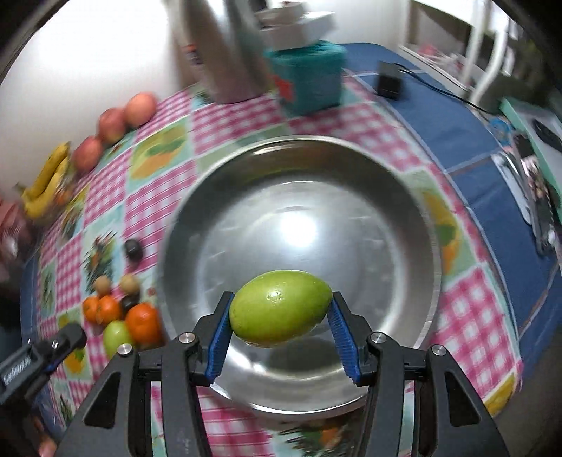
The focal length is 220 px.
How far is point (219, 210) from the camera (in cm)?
20.3
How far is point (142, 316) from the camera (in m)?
0.157
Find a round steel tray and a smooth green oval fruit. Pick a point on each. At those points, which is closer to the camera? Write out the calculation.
Round steel tray: at (313, 205), depth ≈ 19.6 cm
Smooth green oval fruit: at (280, 305), depth ≈ 9.3 cm
Compare the depths: 9.3 < 19.6
Closer: smooth green oval fruit
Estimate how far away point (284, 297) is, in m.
0.094
